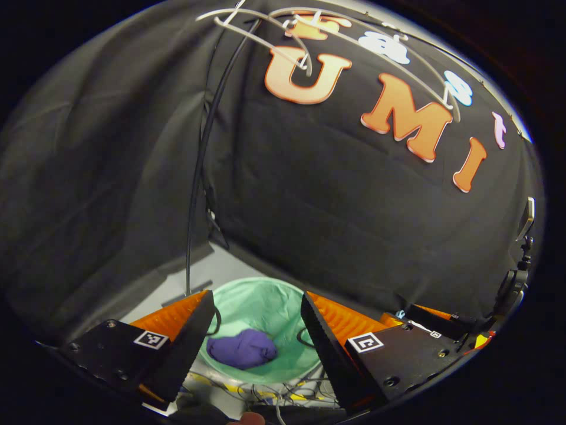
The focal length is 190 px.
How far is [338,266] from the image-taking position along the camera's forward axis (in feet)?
3.256

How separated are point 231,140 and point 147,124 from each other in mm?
444

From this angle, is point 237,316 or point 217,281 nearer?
point 237,316

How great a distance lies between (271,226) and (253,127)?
585mm

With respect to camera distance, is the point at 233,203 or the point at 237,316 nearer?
the point at 237,316

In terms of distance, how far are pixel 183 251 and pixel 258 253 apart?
1.585 feet

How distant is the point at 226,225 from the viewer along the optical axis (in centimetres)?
114.4

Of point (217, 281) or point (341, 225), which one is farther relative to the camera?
point (217, 281)

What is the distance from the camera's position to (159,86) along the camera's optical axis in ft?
1.425

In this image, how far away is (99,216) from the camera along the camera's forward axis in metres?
0.471

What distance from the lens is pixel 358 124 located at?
626mm

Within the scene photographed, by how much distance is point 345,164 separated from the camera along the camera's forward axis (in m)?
0.730

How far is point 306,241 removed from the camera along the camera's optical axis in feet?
3.235

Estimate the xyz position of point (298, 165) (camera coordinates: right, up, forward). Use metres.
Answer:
(0.069, 0.232, 0.802)

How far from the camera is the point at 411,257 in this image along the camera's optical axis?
0.803m

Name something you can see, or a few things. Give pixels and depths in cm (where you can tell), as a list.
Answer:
- pale floor (162, 292): 85.4 cm
- green laundry hamper (262, 298): 60.9 cm
- dark pole (198, 166): 49.8 cm
- black cloth wall (121, 176): 51.3 cm
- crumpled purple garment (242, 348): 55.6 cm
- dark stand (516, 278)

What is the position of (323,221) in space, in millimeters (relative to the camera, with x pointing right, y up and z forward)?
(198, -46, 890)

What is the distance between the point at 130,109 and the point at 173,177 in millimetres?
456
